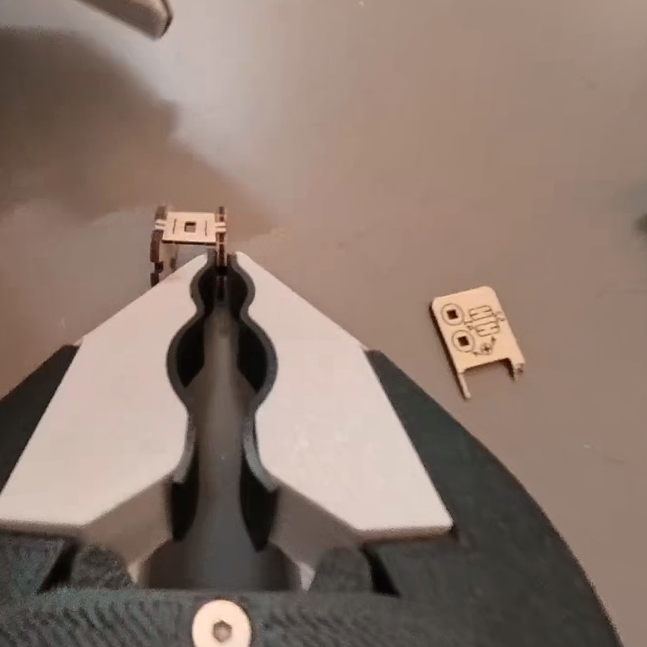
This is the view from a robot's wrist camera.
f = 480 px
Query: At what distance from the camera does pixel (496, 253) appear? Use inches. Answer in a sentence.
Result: Pixel (496, 253) has a depth from the camera of 7.1in.
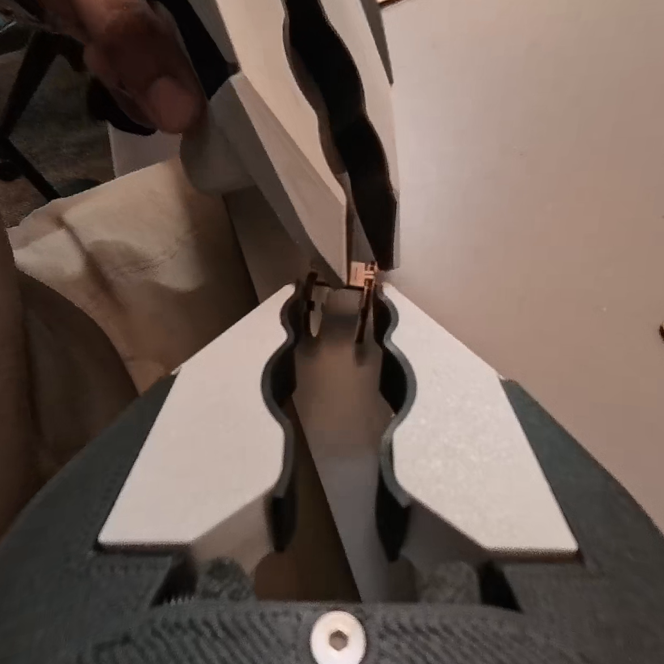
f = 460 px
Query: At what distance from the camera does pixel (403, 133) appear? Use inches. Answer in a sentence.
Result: Pixel (403, 133) has a depth from the camera of 8.0in.
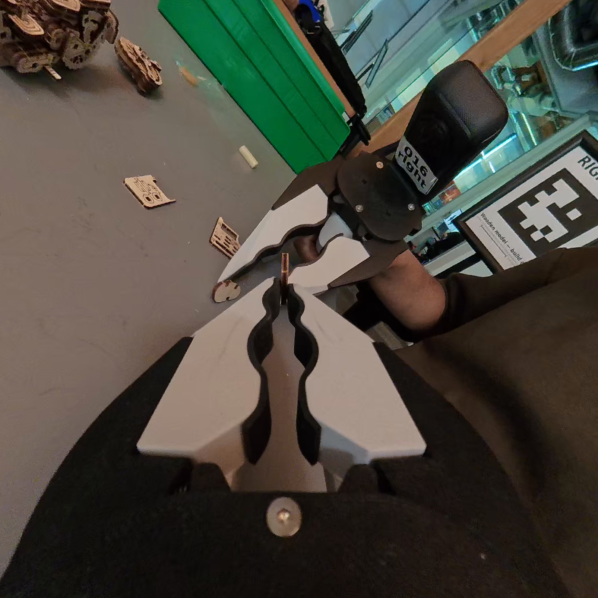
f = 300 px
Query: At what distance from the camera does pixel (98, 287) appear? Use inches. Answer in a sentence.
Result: Pixel (98, 287) has a depth from the camera of 5.6in.
